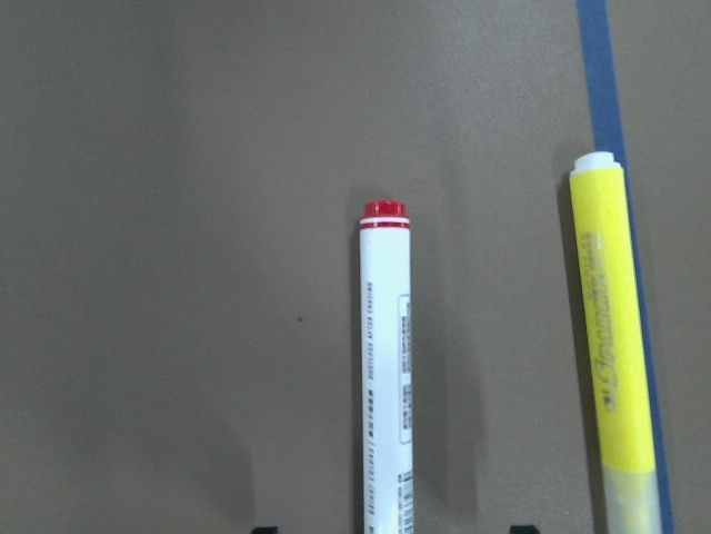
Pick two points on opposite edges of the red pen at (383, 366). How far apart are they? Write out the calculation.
Real span ≈ 1.5 cm
Edges: (361, 367), (411, 366)
Span in the image = √((411 − 361)² + (367 − 366)²) = 50 px
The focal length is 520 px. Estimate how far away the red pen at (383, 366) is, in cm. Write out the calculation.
Distance = focal length × real span ÷ span in the image = 520 × 1.5 ÷ 50 = 15.6 cm
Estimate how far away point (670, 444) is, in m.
0.165
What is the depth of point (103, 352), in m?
0.168
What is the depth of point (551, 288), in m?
0.167
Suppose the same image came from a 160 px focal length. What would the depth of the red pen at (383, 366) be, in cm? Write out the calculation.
Distance = focal length × real span ÷ span in the image = 160 × 1.5 ÷ 50 = 4.8 cm
